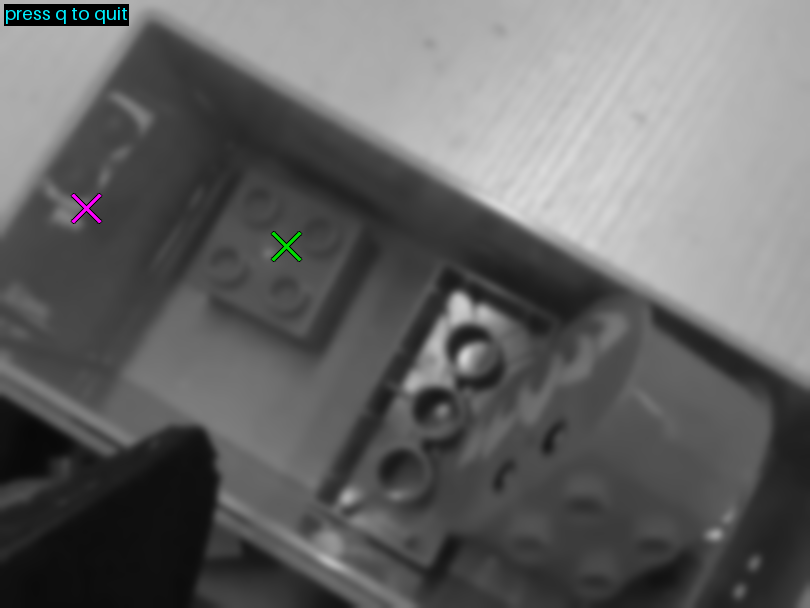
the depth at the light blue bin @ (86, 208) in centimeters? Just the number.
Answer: 20.5
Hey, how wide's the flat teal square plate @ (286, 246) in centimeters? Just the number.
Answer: 3.4
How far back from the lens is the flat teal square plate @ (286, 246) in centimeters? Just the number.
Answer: 23.7
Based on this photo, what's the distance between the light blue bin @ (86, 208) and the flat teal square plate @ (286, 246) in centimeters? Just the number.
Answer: 4.6
